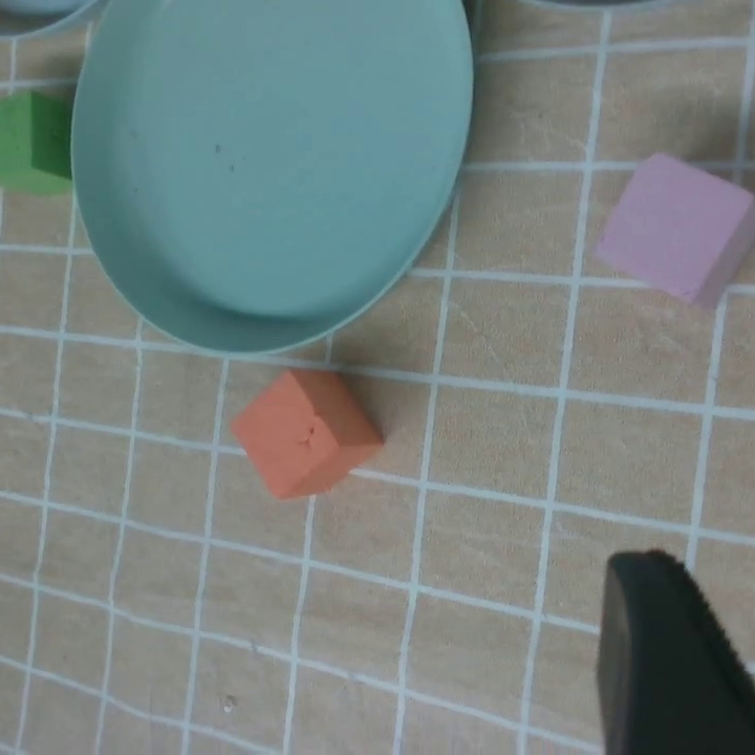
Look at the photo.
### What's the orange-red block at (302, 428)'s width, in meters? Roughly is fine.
0.05 meters

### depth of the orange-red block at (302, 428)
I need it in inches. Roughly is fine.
14 inches

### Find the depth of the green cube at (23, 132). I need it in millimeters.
423 millimeters

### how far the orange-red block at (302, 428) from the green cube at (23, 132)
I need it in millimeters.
195 millimeters

